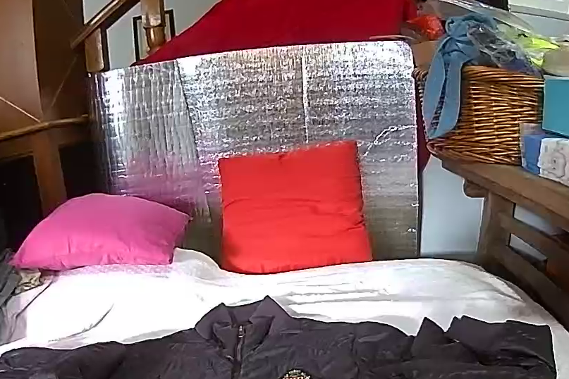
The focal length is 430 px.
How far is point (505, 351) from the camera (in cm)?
57.3
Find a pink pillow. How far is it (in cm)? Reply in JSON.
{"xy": [100, 232], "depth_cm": 94.2}
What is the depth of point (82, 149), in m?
1.311
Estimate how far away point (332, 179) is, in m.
1.240
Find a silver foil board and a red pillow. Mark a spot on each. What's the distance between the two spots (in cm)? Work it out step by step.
Silver foil board: at (263, 103), depth: about 127.8 cm
Red pillow: at (295, 208), depth: about 121.5 cm
Offset across the image: about 34.7 cm
Depth offset = 127.8 - 121.5 = 6.3 cm
Straight-line distance = sqrt(offset across the image^2 + depth offset^2) = sqrt(34.7^2 + 6.3^2) = 35.3 cm
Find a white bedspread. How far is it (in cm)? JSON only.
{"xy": [404, 292], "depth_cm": 89.8}
